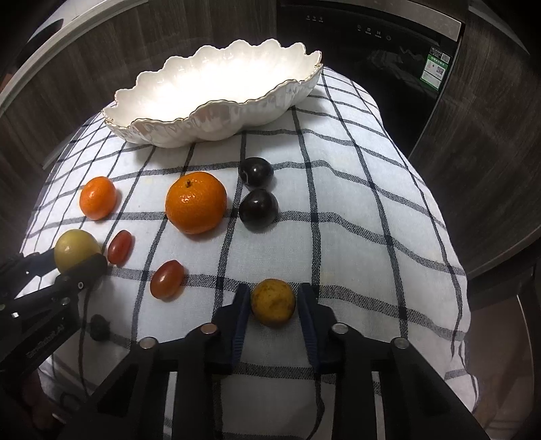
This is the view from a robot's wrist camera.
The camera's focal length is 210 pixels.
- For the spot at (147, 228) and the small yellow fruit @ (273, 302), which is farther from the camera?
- Probably the spot at (147, 228).
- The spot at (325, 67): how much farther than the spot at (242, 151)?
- 11.8 cm, approximately.
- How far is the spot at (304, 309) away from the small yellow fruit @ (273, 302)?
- Straight line: 1.7 cm.
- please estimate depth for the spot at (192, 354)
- 6.2 cm or so.
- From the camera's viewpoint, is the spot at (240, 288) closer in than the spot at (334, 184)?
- yes
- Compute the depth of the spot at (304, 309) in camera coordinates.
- That's 9.8 cm.
